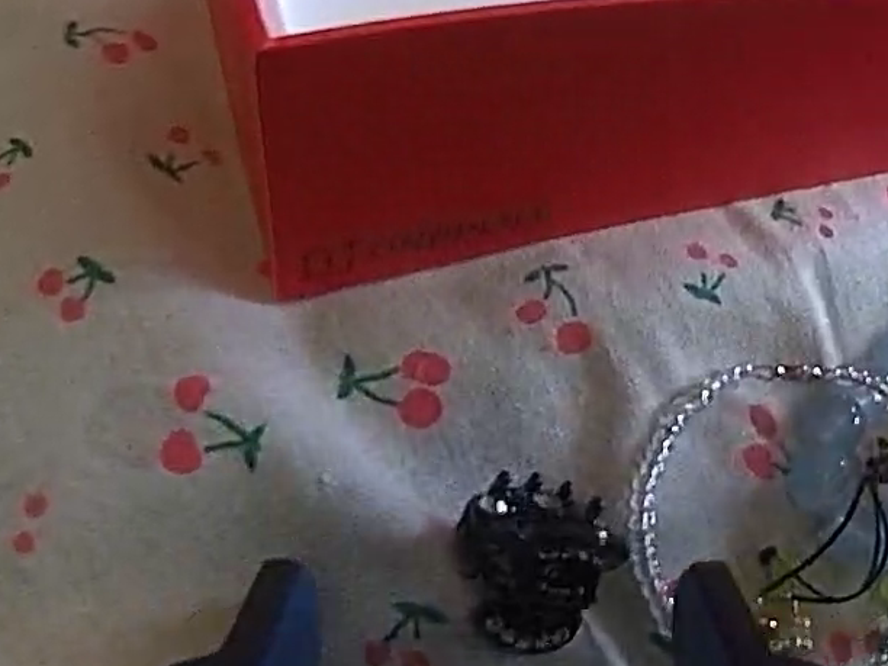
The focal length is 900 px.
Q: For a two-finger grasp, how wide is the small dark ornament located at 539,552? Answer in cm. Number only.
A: 2.3
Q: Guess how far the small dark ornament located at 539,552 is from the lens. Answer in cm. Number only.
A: 12.5
